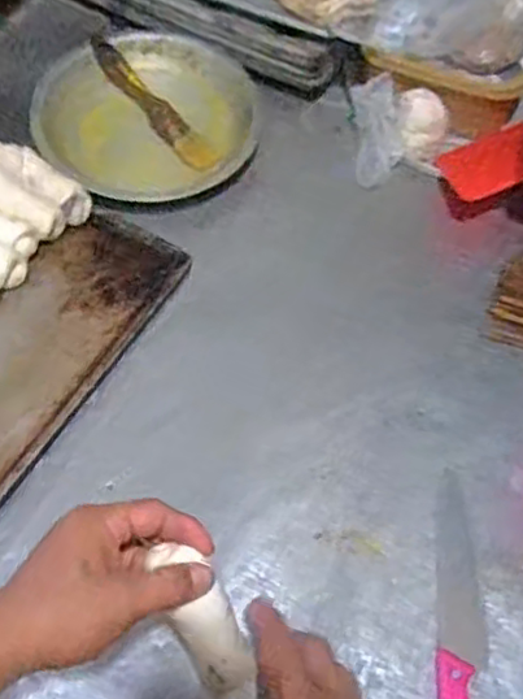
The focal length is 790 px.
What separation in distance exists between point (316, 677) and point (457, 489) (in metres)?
0.250

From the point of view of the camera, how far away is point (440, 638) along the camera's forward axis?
0.570 metres

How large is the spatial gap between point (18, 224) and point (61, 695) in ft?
1.316

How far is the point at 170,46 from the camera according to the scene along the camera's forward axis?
0.862 meters

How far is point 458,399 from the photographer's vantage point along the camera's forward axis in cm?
70.5

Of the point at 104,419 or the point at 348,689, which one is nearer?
the point at 348,689

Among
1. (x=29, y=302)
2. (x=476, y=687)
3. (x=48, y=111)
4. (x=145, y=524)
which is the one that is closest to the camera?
(x=145, y=524)

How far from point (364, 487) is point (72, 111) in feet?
1.499

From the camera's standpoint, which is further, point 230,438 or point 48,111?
point 48,111

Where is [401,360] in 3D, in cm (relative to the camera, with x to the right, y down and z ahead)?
(12.3, 1.4, 72.5)

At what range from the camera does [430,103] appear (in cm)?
81.6

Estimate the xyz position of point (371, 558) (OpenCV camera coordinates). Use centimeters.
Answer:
(8.6, 16.4, 60.8)

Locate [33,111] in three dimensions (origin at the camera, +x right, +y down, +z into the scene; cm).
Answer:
(-21.7, -21.9, 78.5)

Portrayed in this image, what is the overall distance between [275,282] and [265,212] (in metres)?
0.078

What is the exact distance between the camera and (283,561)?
595mm

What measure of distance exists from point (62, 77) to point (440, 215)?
38.8 cm

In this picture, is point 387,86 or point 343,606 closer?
point 343,606

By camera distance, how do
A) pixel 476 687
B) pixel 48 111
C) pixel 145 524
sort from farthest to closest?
pixel 48 111 > pixel 476 687 > pixel 145 524

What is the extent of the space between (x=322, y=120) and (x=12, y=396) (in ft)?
1.389

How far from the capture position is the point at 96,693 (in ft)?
1.702

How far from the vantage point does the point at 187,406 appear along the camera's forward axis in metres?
0.668

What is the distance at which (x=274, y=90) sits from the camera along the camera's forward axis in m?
0.855

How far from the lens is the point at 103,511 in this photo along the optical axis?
16.95 inches
